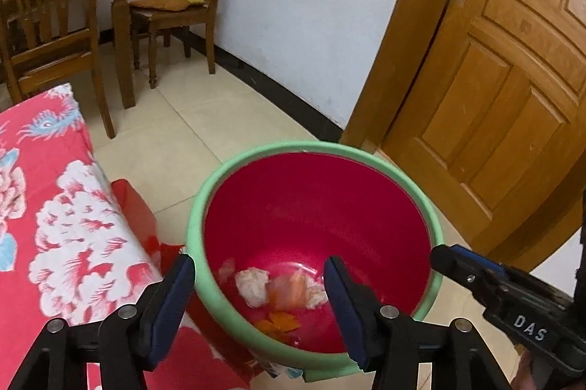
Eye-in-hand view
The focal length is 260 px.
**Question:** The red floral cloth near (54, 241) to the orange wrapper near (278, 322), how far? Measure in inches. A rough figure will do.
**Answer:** 13 inches.

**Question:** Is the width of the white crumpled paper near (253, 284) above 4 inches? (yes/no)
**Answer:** No.

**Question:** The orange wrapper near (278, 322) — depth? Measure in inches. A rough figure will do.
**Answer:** 14 inches.

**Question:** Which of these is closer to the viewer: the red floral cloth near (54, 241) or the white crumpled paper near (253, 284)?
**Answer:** The red floral cloth.

